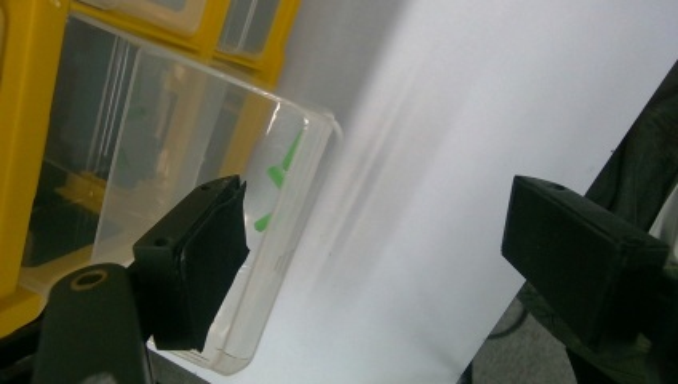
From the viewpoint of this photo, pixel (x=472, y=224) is 31.5cm away.
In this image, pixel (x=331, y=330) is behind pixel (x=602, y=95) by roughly 9.0cm.
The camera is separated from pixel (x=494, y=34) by 27.8cm.
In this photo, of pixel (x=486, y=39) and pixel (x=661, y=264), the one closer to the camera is pixel (x=661, y=264).
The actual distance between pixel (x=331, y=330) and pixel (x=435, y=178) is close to 19.1cm.
